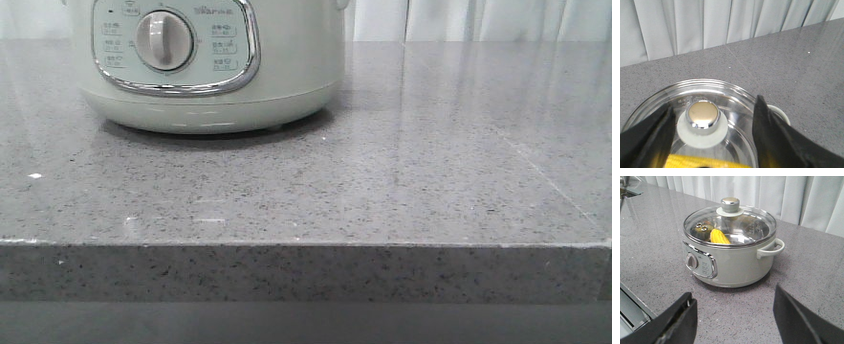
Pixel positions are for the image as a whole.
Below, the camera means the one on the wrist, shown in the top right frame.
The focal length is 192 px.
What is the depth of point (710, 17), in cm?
61.6
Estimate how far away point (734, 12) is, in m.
0.641
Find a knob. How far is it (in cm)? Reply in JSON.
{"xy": [703, 115], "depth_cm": 24.1}
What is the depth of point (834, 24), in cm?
89.4
